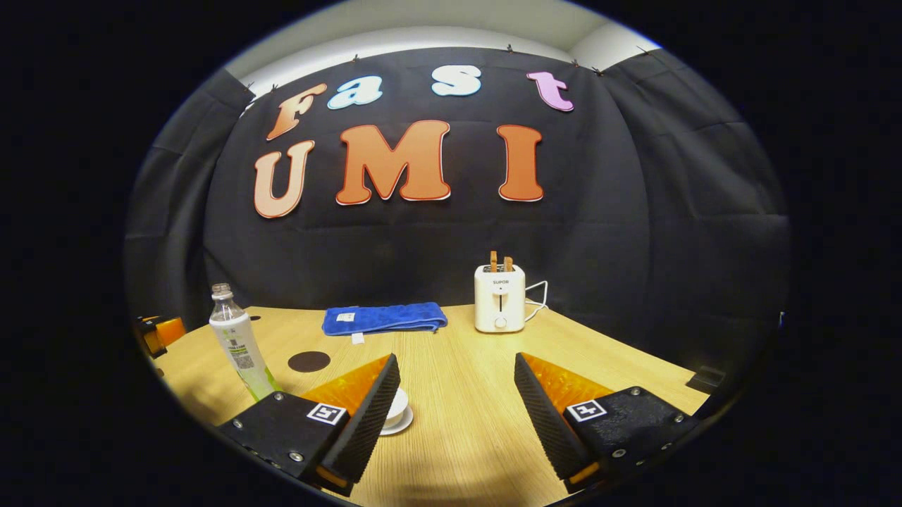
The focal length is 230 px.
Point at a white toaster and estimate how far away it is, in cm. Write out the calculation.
Location: (499, 286)
Edges: (475, 299), (524, 298)
Size in the image = √((524 - 475)² + (299 - 298)²) = 49 px
True size ≈ 11.7 cm
Depth = focal length × true size / size in the image = 230 × 11.7 / 49 = 54.9 cm
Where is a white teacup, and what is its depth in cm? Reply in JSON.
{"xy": [399, 403], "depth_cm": 19.0}
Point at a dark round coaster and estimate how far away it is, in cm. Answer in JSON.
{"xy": [308, 361], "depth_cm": 33.3}
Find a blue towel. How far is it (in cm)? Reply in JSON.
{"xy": [402, 317], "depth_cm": 56.9}
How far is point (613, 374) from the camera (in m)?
0.247
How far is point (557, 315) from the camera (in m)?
0.584
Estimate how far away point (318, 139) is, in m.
0.563
